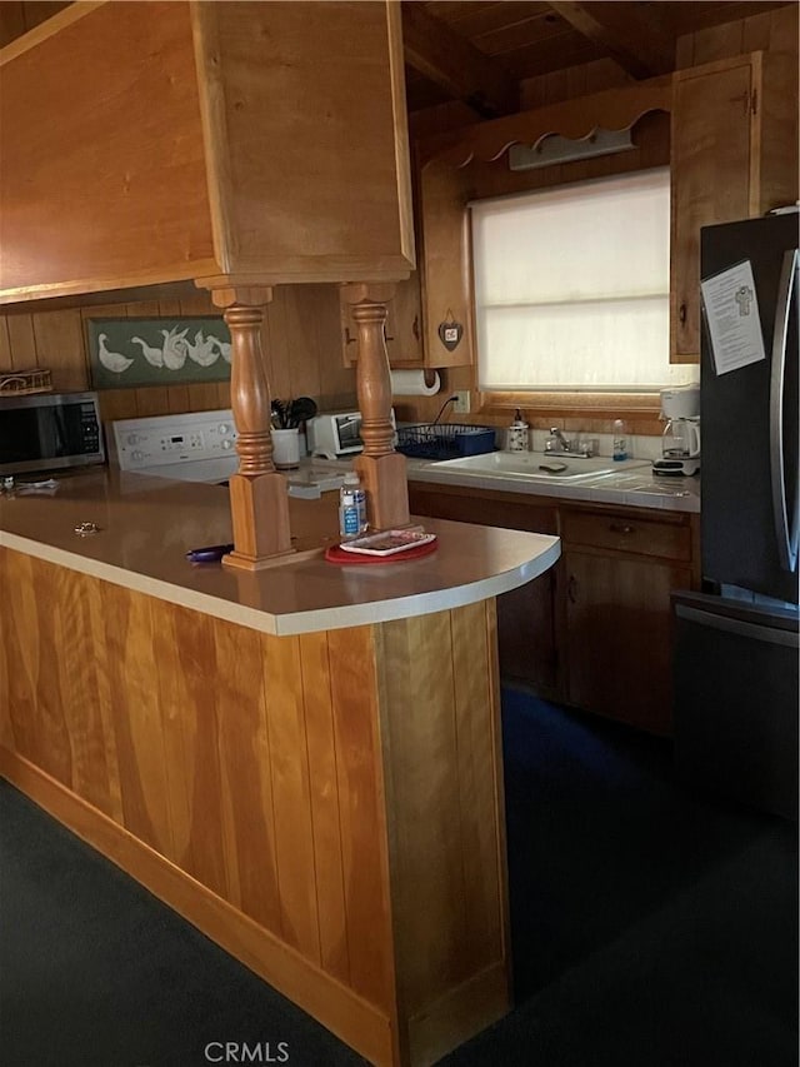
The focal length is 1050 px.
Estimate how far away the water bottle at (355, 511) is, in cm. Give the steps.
Endpoints: (350, 472), (354, 539)
Actual size ≈ 14.9 cm
Apparent size = sqrt((354 - 350)^2 + (539 - 472)^2) = 67 px
Depth = focal length * actual size / apparent size = 1050 * 14.9 / 67 = 233.5 cm
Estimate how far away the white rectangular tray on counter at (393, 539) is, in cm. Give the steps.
Endpoints: (343, 551), (436, 535)
Actual size ≈ 20.1 cm
Apparent size = sqrt((436 - 343)^2 + (551 - 535)^2) = 94 px
Depth = focal length * actual size / apparent size = 1050 * 20.1 / 94 = 224.5 cm
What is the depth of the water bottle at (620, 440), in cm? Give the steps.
Endpoints: (620, 419), (620, 462)
Actual size ≈ 16.9 cm
Apparent size = 462 - 419 = 43 px
Depth = focal length * actual size / apparent size = 1050 * 16.9 / 43 = 412.7 cm
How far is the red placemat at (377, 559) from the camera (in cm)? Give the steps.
Endpoints: (324, 557), (435, 549)
Actual size ≈ 23.3 cm
Apparent size = sqrt((435 - 324)^2 + (557 - 549)^2) = 111 px
Depth = focal length * actual size / apparent size = 1050 * 23.3 / 111 = 220.4 cm
